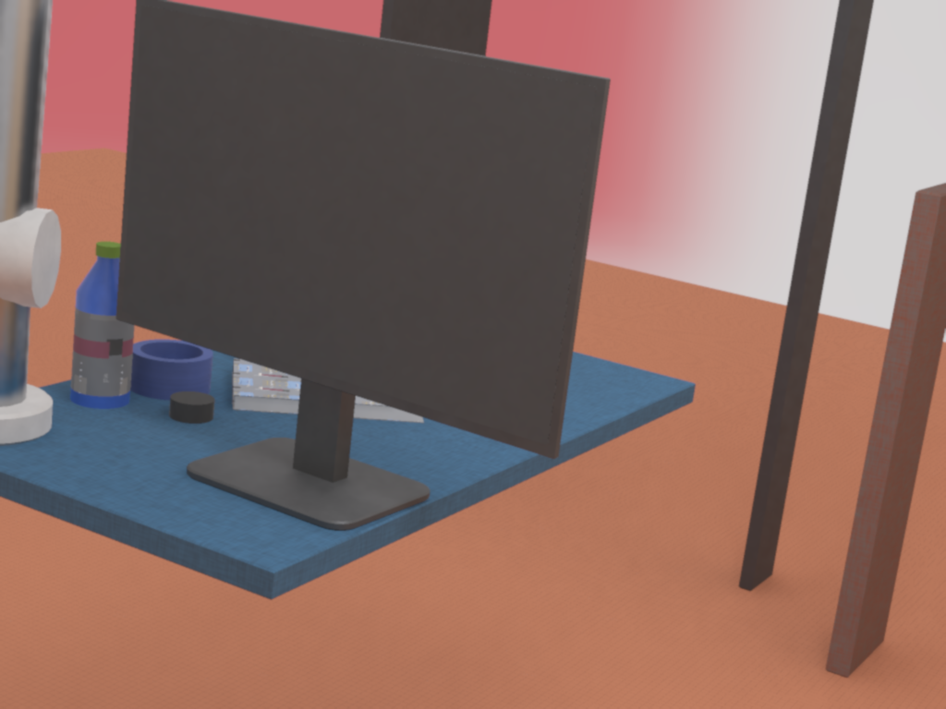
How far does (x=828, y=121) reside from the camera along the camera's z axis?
3.324 metres

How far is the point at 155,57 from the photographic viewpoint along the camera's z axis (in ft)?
5.800

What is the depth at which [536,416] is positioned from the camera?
1.568m

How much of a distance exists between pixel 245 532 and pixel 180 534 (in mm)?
63

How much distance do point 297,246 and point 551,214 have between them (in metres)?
0.308

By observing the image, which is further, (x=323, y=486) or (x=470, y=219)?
(x=323, y=486)

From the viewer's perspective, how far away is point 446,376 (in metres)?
1.619

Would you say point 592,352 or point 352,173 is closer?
point 352,173

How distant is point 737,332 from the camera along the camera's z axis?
5.951m

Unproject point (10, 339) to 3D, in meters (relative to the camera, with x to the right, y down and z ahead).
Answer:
(-0.491, -0.016, 1.753)

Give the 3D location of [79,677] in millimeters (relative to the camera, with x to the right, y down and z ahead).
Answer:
(-679, 558, 2853)

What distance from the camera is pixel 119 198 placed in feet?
23.039

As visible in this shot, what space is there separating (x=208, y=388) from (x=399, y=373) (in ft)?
1.436

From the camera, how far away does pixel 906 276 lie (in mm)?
3022

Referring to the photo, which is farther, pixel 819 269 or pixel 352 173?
pixel 819 269

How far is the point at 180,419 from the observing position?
189.8 centimetres

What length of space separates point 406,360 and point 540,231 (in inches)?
8.18

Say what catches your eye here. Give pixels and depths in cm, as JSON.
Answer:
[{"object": "bottle", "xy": [101, 337], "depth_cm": 188.9}, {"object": "monitor", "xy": [357, 236], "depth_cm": 165.4}]
